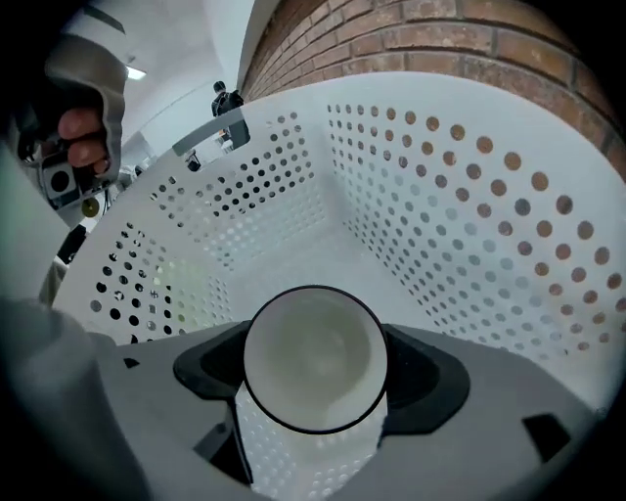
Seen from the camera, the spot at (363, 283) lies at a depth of 21.0 cm.
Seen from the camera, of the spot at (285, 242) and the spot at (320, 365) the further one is the spot at (285, 242).
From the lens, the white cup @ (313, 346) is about 8.9 cm away.
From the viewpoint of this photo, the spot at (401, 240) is 13.8 cm away.
